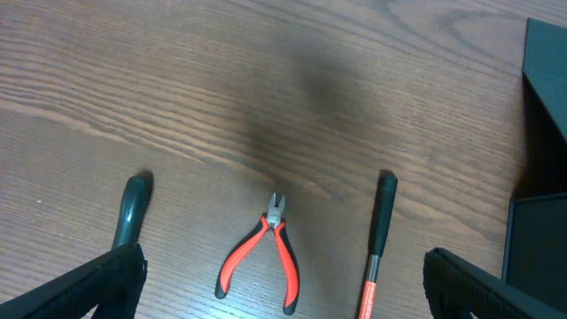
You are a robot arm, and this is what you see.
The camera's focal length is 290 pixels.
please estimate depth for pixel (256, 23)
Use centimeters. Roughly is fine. 34 cm or so.
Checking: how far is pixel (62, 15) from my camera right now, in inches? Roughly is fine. The depth is 13 in.
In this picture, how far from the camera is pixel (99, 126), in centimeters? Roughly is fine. The camera is 30 cm from pixel (99, 126).
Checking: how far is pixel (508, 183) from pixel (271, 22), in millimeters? Looks like 322 mm.
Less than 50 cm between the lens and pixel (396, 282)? yes
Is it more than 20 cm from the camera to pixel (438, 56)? yes
